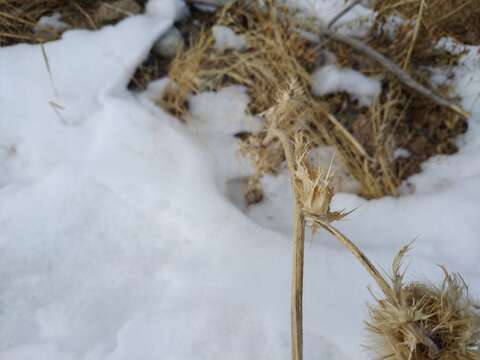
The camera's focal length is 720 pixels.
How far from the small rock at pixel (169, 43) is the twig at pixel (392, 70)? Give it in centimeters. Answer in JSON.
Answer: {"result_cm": 33.4}
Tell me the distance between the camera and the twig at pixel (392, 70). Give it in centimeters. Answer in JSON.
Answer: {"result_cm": 105.9}
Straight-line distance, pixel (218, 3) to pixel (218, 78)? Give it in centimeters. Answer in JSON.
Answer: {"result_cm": 12.3}
